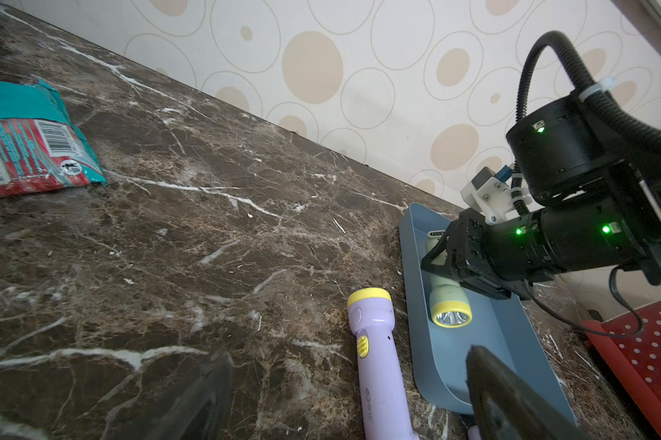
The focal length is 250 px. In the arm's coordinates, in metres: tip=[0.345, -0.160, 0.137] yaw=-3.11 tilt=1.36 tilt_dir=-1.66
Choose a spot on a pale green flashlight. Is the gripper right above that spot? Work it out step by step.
Pale green flashlight: pixel (447, 302)
Spot straight below the gripper: (259, 436)
Gap right in the image ≈ 0.176 m
Gap up in the image ≈ 0.123 m
Image right, in the arm's axes = (cos(yaw), sin(yaw)) = (cos(-3.11), sin(-3.11)) = (-1.000, -0.032)
Image up, in the arm's axes = (-sin(yaw), cos(yaw)) = (0.032, -1.000)
Move = gap right × image right + gap up × image up = 0.176 × (-1.000, -0.032) + 0.123 × (0.032, -1.000) = (-0.172, -0.129) m
Goal = tip + move = (0.345, -0.160) + (-0.172, -0.129) = (0.173, -0.289) m
Distance to move = √((-0.172)² + (-0.129)²) = 0.215 m
Lined up (within 0.02 m)? 0.215 ≥ 0.02, so no
